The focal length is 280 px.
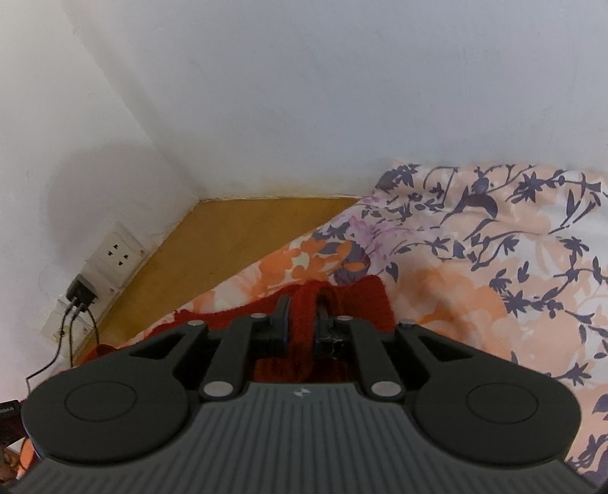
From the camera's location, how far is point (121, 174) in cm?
43.4

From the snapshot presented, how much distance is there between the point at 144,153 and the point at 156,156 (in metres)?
0.025

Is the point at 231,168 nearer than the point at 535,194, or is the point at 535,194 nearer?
the point at 535,194

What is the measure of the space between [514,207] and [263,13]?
0.776ft

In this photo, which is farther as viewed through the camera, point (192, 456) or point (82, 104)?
point (82, 104)

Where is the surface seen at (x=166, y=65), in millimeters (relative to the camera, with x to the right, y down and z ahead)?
(-170, -217, 277)

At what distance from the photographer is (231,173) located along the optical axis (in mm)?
401

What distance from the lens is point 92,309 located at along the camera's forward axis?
0.401 m

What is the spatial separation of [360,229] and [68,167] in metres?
0.484

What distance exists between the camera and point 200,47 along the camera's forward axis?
233 millimetres

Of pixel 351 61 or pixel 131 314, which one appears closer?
pixel 351 61

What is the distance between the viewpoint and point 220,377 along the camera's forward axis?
0.198 feet

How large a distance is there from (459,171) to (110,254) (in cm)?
53.0

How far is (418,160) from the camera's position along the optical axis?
213 mm

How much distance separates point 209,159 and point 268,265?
22.8 centimetres

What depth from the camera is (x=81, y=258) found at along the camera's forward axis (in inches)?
15.42

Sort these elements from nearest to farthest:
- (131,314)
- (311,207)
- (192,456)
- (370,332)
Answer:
(192,456)
(370,332)
(311,207)
(131,314)

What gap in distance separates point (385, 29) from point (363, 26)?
0.051 feet

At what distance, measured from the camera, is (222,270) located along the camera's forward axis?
330mm

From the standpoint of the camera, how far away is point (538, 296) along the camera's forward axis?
11.5 centimetres

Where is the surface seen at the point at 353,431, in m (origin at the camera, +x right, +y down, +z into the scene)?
(0.010, 0.036, 0.044)

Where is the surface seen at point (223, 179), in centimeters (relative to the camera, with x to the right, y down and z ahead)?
(-12.3, -9.4, 42.8)

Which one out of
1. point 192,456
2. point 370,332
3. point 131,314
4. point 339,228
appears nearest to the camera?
point 192,456
